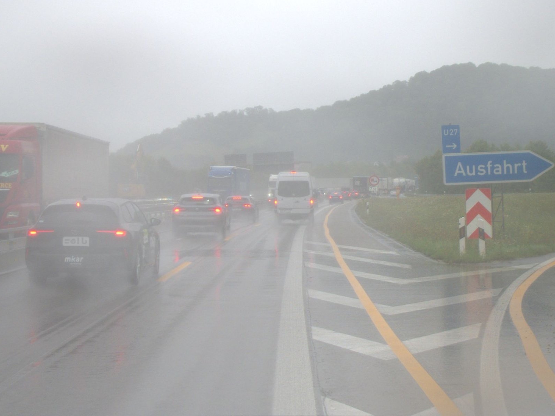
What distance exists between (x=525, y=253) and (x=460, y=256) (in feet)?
5.06

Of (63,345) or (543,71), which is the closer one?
(63,345)

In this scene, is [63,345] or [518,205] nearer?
[63,345]

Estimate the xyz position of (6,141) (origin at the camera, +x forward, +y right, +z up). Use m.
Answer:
(40.78, -9.26, 2.26)

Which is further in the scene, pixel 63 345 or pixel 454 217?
pixel 454 217

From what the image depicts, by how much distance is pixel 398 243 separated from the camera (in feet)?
94.2

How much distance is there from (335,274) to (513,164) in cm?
1012

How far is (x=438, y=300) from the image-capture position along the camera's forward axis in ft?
93.6

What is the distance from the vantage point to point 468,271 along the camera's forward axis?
93.4 ft

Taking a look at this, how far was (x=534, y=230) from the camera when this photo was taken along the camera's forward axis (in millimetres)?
28219

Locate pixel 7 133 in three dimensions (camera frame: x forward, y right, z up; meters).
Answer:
(41.70, -9.45, 2.58)

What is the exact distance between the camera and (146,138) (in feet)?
58.9

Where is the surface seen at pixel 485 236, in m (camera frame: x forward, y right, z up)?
(28.42, 4.99, -0.69)

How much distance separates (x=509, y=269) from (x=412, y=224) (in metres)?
2.52

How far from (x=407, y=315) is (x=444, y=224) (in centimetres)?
234

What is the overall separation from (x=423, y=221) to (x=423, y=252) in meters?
0.75

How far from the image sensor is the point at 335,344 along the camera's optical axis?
28646 mm

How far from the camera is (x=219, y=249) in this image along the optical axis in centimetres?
3883

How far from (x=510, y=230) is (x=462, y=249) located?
123cm

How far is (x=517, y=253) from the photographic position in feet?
92.2

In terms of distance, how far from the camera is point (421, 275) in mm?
28601
